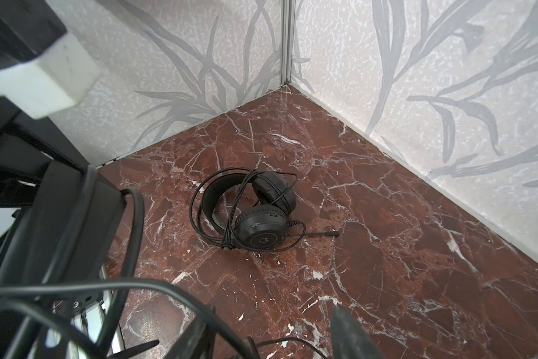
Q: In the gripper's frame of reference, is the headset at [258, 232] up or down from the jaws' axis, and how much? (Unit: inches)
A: 5.5in down
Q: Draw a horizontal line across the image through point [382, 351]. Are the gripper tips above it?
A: yes
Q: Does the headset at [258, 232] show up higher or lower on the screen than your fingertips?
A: higher
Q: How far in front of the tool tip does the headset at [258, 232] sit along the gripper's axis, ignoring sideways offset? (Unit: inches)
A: 9.6in
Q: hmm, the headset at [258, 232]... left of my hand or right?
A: left
